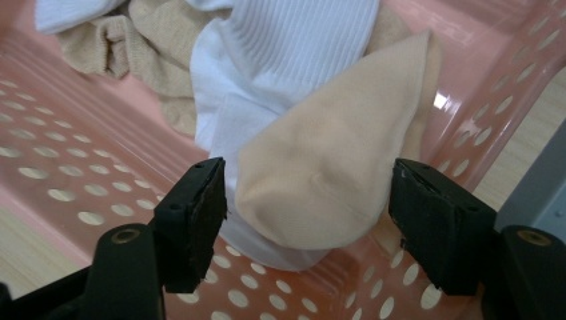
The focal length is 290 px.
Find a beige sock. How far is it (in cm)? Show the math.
Pixel: (317, 162)
Opposite edges: (253, 227), (433, 93)
Size in the image = √((433 - 253)² + (227 - 93)²) = 224 px
Actual size ≈ 9.7 cm
Distance from the camera = focal length · actual size / size in the image = 290 · 9.7 / 224 = 12.6 cm
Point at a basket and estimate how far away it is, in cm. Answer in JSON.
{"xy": [95, 156], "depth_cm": 14.8}
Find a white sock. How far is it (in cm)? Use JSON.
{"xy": [270, 52], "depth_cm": 13.8}
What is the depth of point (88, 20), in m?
0.162
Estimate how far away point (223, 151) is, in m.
0.147
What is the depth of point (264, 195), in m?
0.122
